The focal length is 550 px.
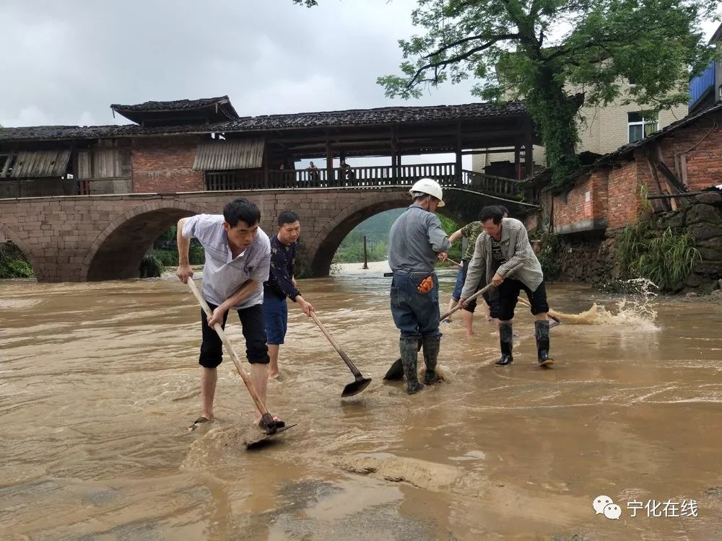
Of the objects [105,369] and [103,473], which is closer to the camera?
[103,473]

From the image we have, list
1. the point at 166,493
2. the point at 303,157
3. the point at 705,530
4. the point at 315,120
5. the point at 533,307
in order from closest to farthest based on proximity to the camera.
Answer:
1. the point at 705,530
2. the point at 166,493
3. the point at 533,307
4. the point at 315,120
5. the point at 303,157

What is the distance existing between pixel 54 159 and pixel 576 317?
1979cm

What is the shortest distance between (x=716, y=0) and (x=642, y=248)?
326 inches

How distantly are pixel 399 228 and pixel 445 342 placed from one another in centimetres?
218

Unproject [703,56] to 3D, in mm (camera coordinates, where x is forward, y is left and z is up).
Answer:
(14398, -8954, 5595)

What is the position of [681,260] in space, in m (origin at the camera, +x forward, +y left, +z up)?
(8.66, -5.04, 0.15)

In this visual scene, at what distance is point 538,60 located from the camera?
46.0 feet

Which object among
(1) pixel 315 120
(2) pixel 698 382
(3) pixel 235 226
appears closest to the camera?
(3) pixel 235 226

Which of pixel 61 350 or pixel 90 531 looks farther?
pixel 61 350

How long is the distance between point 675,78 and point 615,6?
290 cm

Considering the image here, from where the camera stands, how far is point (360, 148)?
2053 centimetres

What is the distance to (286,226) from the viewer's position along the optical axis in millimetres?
4207

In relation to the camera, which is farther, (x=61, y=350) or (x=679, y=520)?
(x=61, y=350)

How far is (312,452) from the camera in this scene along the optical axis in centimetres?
259

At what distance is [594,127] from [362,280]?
12562 millimetres

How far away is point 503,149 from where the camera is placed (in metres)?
19.9

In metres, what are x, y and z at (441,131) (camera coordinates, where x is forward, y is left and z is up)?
(18.67, -2.73, 4.71)

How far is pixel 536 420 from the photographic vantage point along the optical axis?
2.89 m

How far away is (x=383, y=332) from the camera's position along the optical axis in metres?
6.42

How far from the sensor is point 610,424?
9.04 feet

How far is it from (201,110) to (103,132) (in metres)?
3.47

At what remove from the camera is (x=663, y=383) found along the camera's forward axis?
11.5ft
